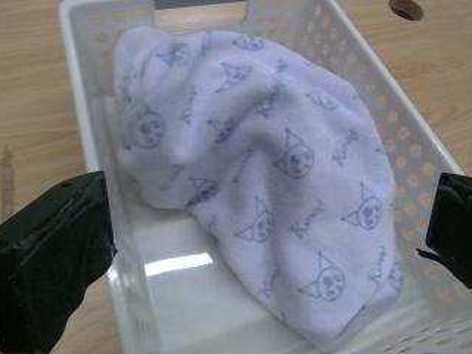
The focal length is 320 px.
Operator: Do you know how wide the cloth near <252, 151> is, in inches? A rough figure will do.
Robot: 5 in.
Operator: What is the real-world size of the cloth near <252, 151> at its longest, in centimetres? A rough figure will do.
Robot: 27 cm.
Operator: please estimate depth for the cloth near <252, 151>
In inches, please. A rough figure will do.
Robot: 8 in.
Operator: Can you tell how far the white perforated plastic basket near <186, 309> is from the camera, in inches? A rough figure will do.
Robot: 8 in.
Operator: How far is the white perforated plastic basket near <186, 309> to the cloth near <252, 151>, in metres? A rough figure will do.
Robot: 0.11 m.
